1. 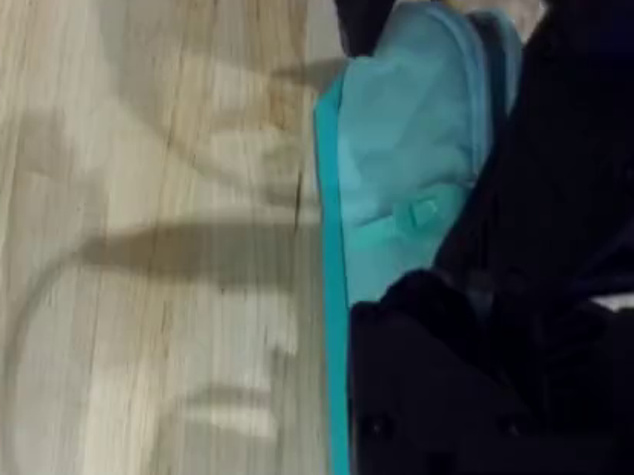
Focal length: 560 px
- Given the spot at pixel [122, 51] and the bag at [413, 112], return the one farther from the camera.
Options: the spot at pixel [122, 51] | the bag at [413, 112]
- the spot at pixel [122, 51]
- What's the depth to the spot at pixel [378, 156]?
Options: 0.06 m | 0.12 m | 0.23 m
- 0.23 m
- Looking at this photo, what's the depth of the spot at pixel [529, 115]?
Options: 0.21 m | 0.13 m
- 0.13 m
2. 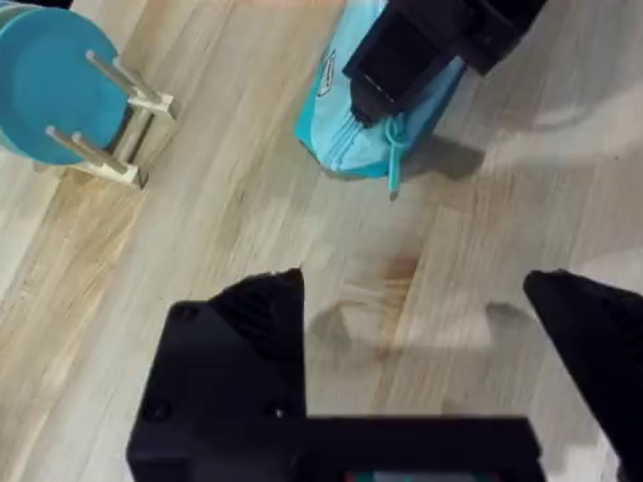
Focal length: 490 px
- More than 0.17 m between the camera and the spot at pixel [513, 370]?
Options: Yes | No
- Yes
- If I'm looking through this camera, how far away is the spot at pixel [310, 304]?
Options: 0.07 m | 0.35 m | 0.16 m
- 0.35 m
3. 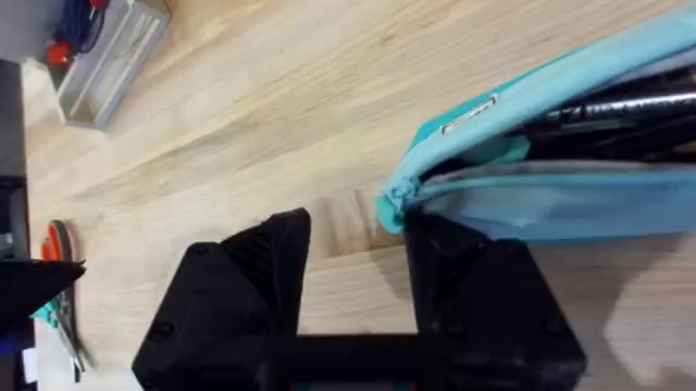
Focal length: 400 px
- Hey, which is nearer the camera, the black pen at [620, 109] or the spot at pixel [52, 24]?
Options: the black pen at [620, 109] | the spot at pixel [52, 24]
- the black pen at [620, 109]
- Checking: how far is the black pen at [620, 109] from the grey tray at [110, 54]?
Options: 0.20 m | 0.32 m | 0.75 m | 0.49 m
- 0.49 m
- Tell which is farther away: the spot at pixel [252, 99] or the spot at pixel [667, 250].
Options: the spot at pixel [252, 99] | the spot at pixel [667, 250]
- the spot at pixel [252, 99]
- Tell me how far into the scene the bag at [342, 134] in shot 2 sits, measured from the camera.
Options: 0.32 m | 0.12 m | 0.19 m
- 0.32 m
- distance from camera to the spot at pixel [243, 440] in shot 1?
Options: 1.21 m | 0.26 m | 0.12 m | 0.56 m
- 0.26 m
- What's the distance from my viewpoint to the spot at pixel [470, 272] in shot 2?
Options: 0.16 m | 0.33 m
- 0.33 m
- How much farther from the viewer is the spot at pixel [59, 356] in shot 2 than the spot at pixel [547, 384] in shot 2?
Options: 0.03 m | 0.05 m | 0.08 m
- 0.08 m
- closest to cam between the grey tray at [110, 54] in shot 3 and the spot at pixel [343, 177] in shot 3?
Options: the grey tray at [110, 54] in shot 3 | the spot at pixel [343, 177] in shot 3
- the spot at pixel [343, 177] in shot 3
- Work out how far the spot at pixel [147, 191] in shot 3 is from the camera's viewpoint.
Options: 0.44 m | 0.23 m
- 0.44 m
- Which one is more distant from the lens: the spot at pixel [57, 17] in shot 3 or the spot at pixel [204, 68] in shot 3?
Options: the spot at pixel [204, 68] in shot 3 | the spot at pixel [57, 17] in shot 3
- the spot at pixel [57, 17] in shot 3
